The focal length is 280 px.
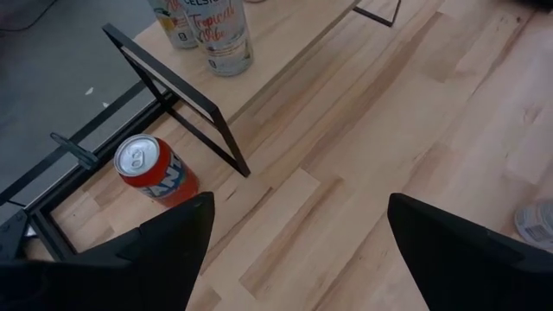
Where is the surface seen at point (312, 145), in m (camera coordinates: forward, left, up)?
(0.438, -0.053, 0.019)

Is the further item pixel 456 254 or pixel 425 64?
pixel 425 64

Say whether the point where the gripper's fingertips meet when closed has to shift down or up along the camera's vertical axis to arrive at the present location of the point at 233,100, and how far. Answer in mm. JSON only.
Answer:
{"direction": "up", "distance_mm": 82}

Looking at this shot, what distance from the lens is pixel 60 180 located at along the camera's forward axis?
43.4 cm

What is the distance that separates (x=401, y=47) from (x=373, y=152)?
225 millimetres

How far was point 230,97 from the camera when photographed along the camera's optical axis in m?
0.311

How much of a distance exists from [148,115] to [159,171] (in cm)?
19.8

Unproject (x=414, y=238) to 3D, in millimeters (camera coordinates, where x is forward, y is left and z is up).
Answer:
(89, -44, -26)

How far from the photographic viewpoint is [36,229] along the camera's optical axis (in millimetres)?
399

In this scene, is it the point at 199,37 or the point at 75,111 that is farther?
the point at 75,111

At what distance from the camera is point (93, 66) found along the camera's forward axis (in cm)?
176.0

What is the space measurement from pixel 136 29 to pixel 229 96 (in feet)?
6.451

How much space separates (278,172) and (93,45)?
6.661 ft

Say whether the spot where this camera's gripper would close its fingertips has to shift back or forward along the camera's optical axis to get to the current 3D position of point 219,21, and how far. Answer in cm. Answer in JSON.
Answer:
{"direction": "forward", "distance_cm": 14.6}

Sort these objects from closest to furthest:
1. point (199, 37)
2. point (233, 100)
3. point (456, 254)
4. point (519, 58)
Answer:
1. point (456, 254)
2. point (199, 37)
3. point (233, 100)
4. point (519, 58)

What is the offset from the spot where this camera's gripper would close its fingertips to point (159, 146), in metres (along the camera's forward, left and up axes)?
(0.211, 0.147, 0.032)

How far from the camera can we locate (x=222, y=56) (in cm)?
29.3

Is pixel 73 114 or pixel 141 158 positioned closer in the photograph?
pixel 141 158

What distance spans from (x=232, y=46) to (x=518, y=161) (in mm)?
425

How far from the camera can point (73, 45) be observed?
186.3cm

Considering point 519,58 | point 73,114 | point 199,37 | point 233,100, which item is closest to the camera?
point 199,37

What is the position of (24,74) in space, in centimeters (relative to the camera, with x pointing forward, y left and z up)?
(178.4, 163.4, 53.6)

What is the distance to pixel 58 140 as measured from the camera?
0.437 m

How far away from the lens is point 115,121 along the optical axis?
5.053 feet

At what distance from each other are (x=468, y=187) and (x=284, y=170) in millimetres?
260

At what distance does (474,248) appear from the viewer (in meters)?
0.066

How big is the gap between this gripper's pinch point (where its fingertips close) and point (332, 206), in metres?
0.298
